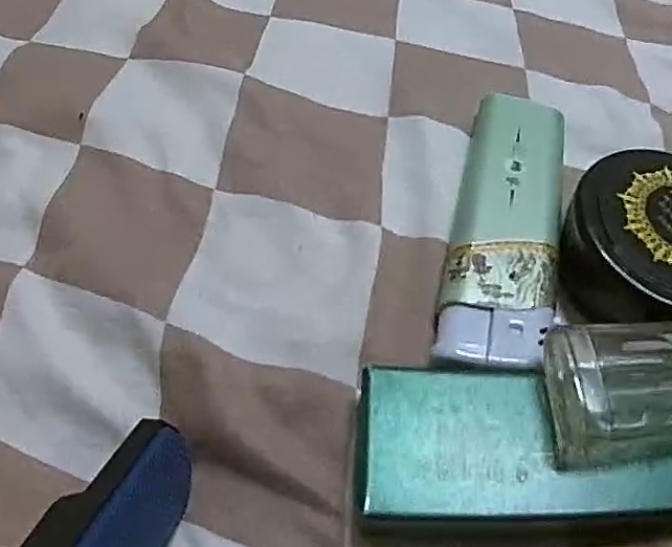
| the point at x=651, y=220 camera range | 4.9 in |
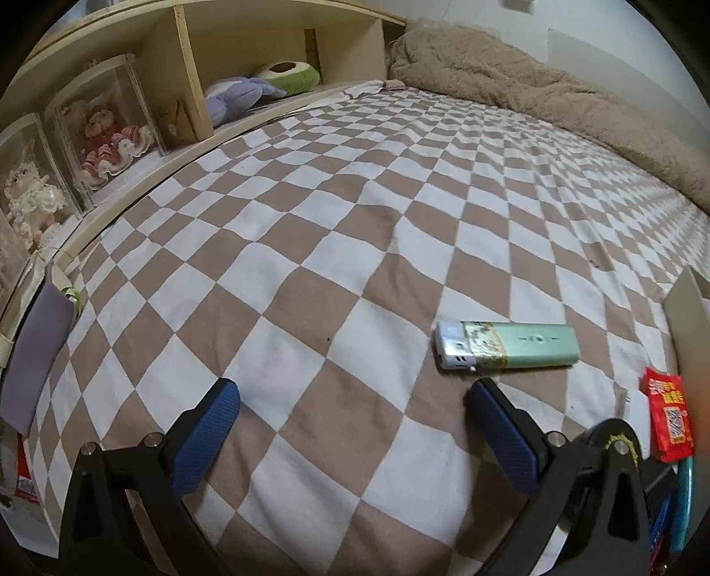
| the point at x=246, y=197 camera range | 8.2 in |
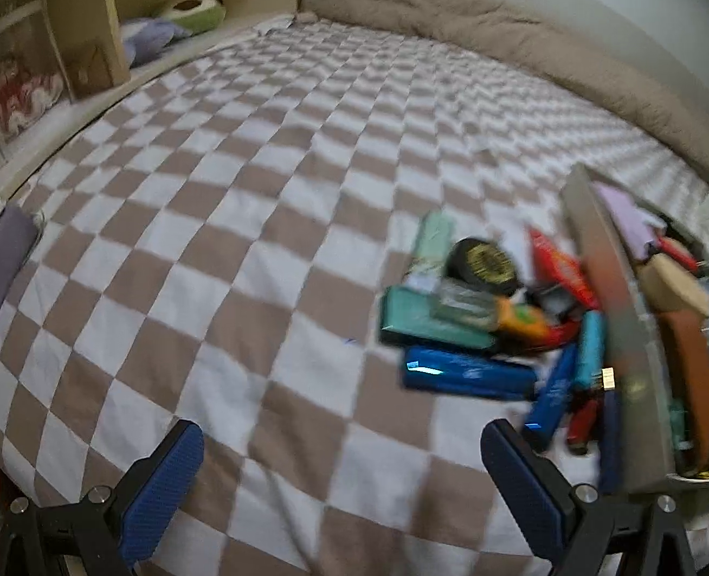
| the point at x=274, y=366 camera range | 5.9 in |
